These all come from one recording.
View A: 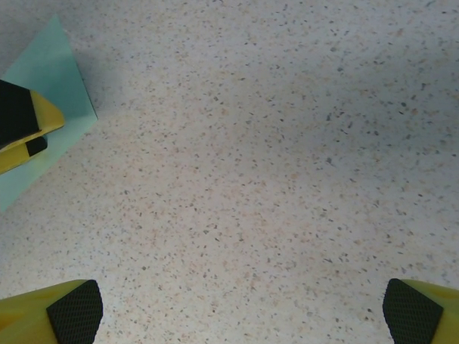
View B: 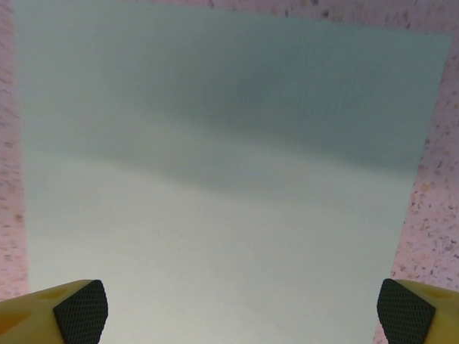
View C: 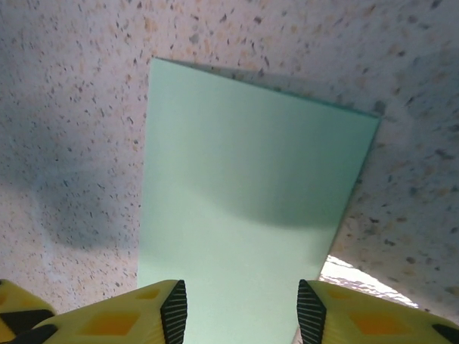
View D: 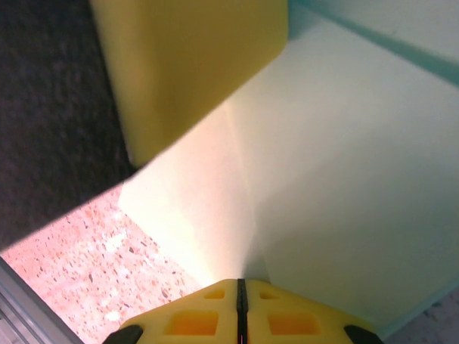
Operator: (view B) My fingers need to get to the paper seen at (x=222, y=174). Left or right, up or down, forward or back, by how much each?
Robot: left 0.009 m, up 0.014 m, forward 0.061 m
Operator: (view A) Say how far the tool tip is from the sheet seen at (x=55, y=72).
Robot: roughly 0.396 m
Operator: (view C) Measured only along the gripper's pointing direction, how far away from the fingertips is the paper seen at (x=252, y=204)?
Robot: roughly 0.034 m
